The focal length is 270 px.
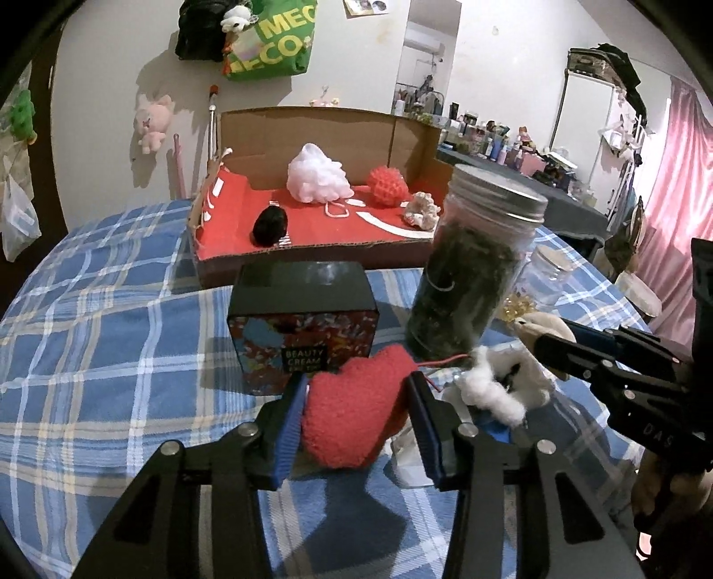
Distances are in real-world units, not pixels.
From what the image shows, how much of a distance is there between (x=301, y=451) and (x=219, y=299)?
0.127m

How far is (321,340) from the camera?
127 mm

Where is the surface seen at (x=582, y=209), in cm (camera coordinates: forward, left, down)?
(94.6, -111.4, -49.5)

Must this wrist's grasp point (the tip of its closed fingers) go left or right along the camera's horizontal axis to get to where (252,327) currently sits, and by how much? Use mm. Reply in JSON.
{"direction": "left", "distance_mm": 46}

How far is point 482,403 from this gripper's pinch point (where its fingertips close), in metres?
0.075

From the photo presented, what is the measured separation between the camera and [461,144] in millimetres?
1041

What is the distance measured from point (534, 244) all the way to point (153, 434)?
22.01 inches

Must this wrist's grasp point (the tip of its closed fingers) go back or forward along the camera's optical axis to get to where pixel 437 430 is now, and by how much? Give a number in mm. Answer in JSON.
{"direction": "back", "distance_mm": 54}

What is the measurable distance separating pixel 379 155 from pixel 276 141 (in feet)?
0.573

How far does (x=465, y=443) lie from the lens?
0.069m

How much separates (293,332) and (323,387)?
0.093 ft

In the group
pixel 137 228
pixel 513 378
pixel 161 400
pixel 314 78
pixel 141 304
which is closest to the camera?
pixel 161 400

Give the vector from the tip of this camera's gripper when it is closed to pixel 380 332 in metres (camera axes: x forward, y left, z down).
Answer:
(0.071, -0.017, -0.018)

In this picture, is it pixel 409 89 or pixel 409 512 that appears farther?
pixel 409 89

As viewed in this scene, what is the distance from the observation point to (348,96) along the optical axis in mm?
959

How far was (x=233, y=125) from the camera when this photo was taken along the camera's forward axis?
0.303 metres

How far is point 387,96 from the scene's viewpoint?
39.47 inches

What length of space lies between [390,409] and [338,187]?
321 mm

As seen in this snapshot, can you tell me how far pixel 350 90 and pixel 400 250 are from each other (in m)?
1.171

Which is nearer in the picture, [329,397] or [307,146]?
[329,397]

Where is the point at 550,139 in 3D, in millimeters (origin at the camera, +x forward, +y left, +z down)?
(1356, -1426, -1260)

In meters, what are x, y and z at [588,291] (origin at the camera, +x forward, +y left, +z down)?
(0.318, -0.362, -0.028)

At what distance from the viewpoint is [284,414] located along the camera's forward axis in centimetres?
8.4

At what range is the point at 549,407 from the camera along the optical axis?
16.3cm

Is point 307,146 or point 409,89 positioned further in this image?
point 409,89

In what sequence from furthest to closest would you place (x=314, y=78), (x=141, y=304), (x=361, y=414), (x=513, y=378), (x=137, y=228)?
(x=314, y=78) > (x=137, y=228) > (x=141, y=304) > (x=513, y=378) > (x=361, y=414)

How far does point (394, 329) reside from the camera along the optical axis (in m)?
0.206
